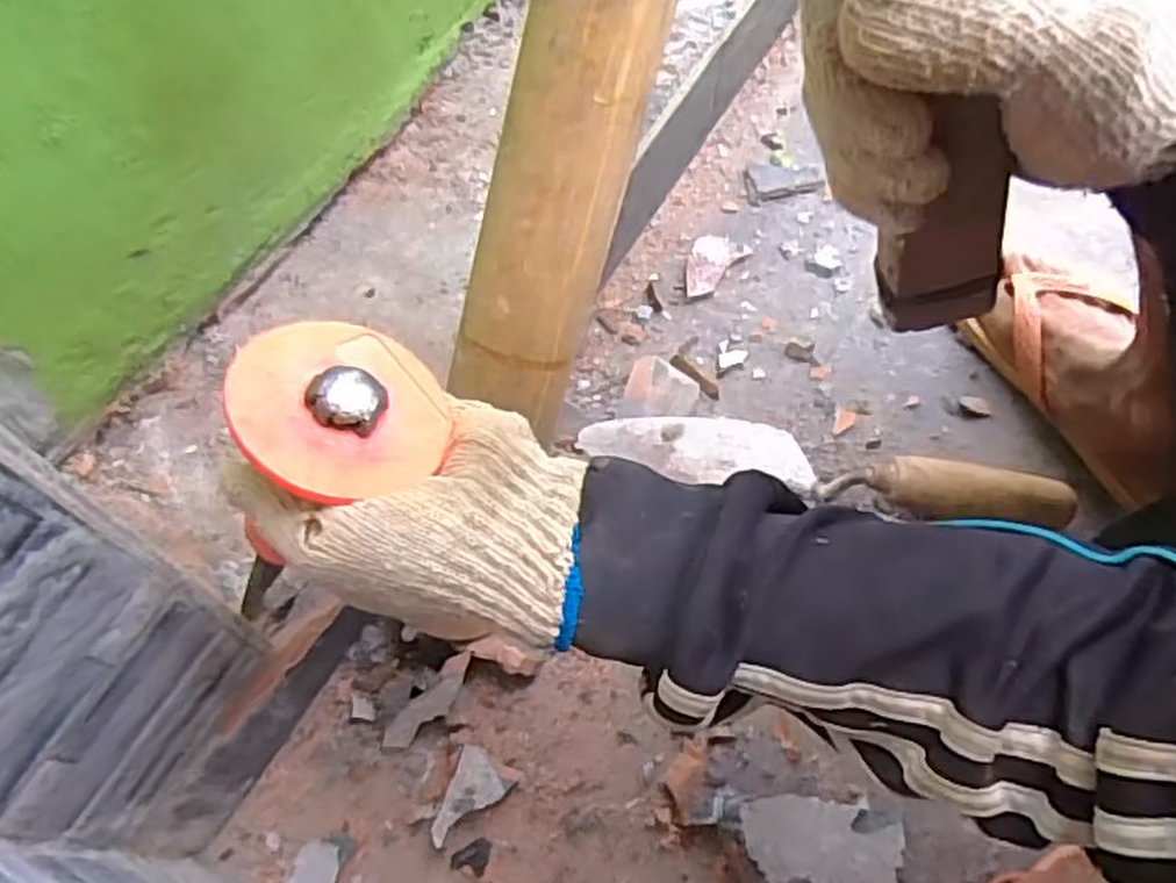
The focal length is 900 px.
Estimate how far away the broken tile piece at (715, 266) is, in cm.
65.0
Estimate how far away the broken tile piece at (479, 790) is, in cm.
48.5
